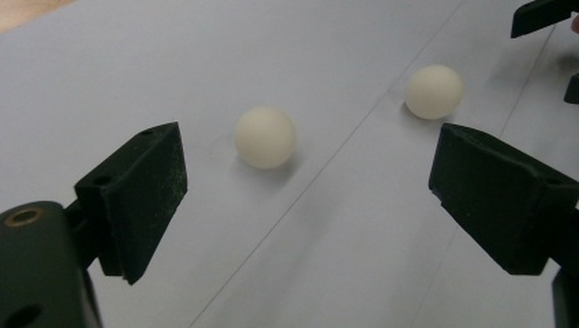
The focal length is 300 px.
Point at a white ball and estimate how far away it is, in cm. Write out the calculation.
Location: (434, 92)
Endpoints: (434, 66), (434, 118)
Span in pixels = 118 - 66 = 52 px
Real span: about 3.7 cm
Depth = focal length * real span / span in pixels = 300 * 3.7 / 52 = 21.3 cm
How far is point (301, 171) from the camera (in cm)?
20.3
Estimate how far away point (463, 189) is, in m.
0.087
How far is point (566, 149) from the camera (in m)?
0.228
